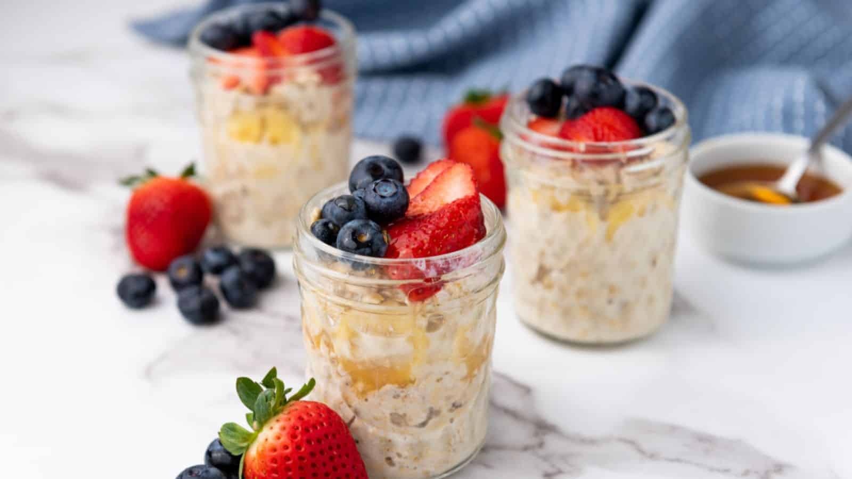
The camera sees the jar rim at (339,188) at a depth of 57.8 cm.
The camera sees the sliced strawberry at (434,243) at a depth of 52.6 cm.
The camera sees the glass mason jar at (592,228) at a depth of 61.5 cm.
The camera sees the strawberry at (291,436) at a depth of 51.5 cm.
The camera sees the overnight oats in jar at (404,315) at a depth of 52.6 cm.
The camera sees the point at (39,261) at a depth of 71.2 cm.
